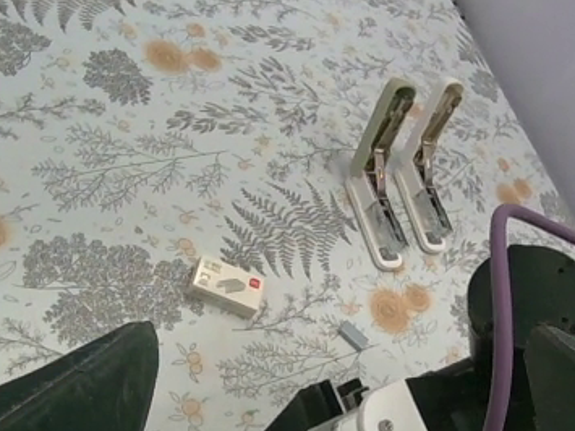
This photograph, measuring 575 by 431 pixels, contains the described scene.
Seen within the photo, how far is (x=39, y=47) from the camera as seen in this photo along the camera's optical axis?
554mm

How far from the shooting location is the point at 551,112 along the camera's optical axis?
88.1cm

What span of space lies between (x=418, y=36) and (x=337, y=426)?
716mm

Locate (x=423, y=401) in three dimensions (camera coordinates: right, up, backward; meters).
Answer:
(0.070, -0.095, -0.316)

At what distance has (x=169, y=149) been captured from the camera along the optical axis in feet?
1.832

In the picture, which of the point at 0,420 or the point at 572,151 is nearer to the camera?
the point at 0,420

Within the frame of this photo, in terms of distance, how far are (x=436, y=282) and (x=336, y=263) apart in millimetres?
117

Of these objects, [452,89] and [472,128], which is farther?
[472,128]

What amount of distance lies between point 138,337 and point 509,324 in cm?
16.7

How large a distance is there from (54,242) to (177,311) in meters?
0.099

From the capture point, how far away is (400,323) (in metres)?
0.574

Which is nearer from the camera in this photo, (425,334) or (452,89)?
(425,334)

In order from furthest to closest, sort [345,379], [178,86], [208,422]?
1. [178,86]
2. [345,379]
3. [208,422]

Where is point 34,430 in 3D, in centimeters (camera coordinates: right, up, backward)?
(-3.7, -3.2, -9.5)

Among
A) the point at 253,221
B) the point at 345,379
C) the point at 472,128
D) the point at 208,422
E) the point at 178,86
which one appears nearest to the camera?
the point at 208,422

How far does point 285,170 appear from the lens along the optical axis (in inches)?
23.96

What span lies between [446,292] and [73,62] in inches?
15.69

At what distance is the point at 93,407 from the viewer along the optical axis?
0.116m

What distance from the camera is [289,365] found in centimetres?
49.7

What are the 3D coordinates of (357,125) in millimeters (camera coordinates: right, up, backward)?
(77, 97, -696)

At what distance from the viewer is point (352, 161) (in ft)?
2.169

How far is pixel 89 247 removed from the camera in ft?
1.560

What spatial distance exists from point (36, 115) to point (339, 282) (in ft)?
0.918
